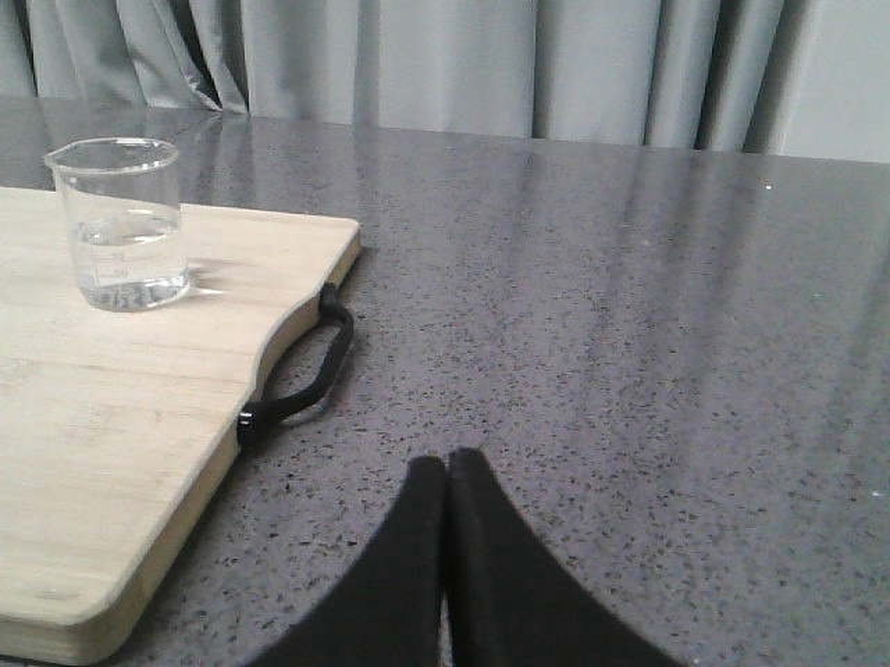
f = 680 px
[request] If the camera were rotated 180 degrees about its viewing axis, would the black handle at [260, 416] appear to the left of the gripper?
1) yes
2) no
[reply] 2)
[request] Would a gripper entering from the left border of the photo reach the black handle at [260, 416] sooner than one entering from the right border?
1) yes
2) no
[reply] 1)
